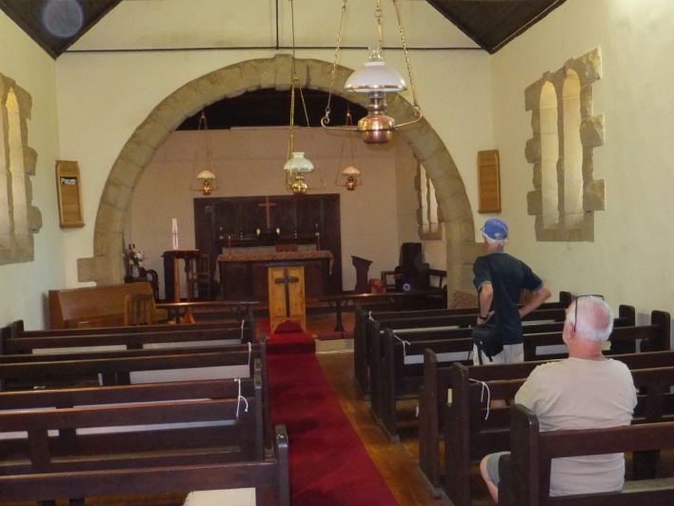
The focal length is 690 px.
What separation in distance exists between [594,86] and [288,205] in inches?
393

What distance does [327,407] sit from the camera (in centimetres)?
575

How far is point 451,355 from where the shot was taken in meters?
5.47

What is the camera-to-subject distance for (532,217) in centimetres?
766

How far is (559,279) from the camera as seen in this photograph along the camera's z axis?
7.03m

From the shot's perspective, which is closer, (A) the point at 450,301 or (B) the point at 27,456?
(B) the point at 27,456

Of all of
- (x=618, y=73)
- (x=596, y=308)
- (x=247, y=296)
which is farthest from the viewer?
(x=247, y=296)

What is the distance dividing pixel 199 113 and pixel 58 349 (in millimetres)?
8608

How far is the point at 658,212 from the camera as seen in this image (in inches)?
209

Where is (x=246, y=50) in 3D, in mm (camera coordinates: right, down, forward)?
(-1076, -2384, 8170)

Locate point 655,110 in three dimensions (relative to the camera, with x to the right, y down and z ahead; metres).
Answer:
(2.39, -1.07, 5.31)

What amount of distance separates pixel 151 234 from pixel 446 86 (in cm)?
864

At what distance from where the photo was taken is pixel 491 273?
3.98m

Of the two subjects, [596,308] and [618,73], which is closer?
[596,308]

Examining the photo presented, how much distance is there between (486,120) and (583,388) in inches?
256

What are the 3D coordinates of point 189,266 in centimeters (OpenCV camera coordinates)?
(-303, 27, 1417)

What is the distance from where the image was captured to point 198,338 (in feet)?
17.5

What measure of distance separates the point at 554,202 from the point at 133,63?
4970 millimetres

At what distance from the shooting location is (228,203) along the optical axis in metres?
15.4

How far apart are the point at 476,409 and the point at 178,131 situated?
12790 millimetres

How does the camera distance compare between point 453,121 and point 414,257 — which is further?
point 414,257

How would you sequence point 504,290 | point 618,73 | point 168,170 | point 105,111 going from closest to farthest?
point 504,290 < point 618,73 < point 105,111 < point 168,170

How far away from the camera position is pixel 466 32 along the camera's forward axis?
8.54 m
